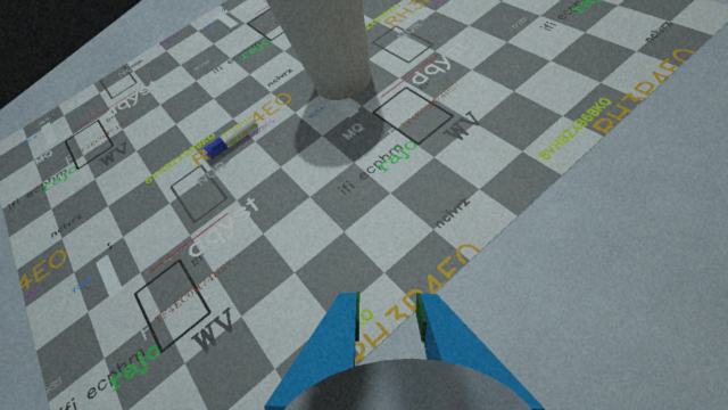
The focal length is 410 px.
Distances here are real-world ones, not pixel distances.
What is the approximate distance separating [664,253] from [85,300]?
13.56 inches

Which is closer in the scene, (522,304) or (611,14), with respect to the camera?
(522,304)

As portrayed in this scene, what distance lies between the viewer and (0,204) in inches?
13.77

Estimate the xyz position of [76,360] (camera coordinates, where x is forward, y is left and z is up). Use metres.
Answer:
(0.249, 0.174, -0.094)

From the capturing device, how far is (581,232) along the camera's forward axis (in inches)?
8.81

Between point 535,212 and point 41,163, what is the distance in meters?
0.410

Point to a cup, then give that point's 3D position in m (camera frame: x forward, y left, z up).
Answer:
(328,42), at (0.278, 0.024, 0.109)

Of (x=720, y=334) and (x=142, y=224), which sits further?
(x=142, y=224)

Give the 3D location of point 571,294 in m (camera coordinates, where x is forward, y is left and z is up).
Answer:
(0.207, -0.104, -0.045)

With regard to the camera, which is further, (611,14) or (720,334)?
(611,14)

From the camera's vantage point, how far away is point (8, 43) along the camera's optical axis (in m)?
0.586

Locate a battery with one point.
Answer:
[231, 137]

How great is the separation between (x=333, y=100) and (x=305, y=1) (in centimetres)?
8.8

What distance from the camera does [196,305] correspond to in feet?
0.826

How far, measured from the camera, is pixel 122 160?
34.6 cm

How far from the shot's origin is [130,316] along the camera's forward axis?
0.847 ft

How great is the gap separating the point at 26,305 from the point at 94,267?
50 millimetres

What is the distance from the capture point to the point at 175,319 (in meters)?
0.250

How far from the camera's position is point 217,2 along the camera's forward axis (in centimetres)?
46.3
